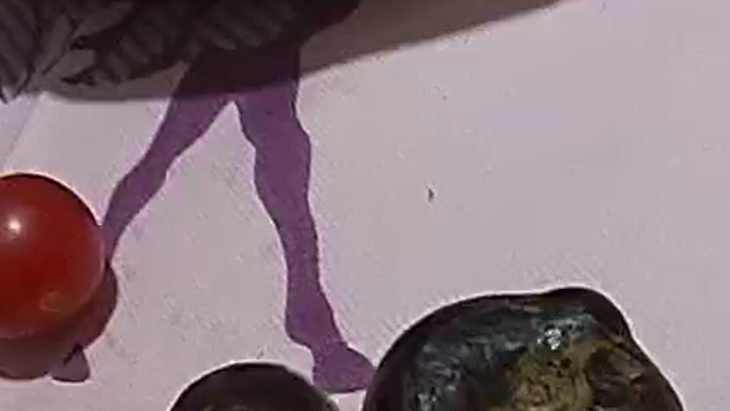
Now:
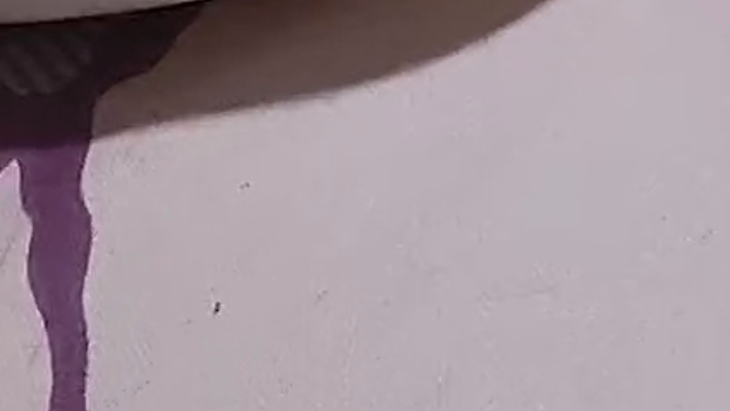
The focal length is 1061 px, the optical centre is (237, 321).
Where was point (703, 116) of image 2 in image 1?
out of view
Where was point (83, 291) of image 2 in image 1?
[308, 195]
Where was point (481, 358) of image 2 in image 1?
[669, 207]
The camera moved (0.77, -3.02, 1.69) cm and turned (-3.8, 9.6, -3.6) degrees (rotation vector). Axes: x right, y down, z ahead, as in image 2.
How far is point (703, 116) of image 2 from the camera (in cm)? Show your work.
In image 1: out of view, so can't triangulate
Depth by eye ~ 16.3 cm
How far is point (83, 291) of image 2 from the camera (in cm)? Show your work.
In image 1: (308, 195)
Lens distortion: small
With the camera's turn undone = (308, 195) rotated by (3.8, -9.6, 3.6) degrees = (140, 122)
Parallax in y = 122 - 291 = -169 px
Pixels from centre = 122 - 321 = -199 px
Depth = (focal length * move down - pixels from centre * move ahead) / parallax = (1061 * (-3.02) - (-199) * 1.69) / (-169) = (-3204.22 - (-336.31)) / (-169) = -2867.91 / (-169) = 17.0 cm
